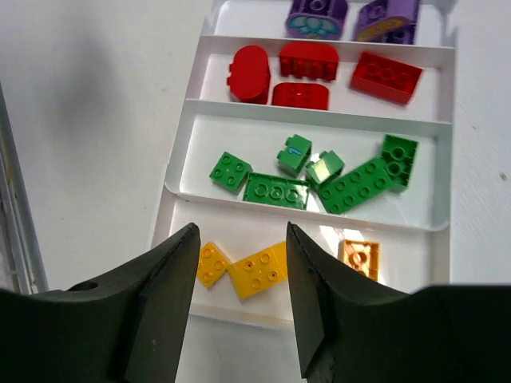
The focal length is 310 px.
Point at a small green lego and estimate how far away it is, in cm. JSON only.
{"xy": [322, 171], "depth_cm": 29.2}
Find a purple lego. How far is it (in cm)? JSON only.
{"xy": [313, 19], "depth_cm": 32.2}
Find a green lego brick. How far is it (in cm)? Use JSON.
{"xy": [267, 189], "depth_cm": 31.5}
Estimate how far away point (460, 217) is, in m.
0.299
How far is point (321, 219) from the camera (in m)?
0.305
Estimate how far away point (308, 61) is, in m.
0.323
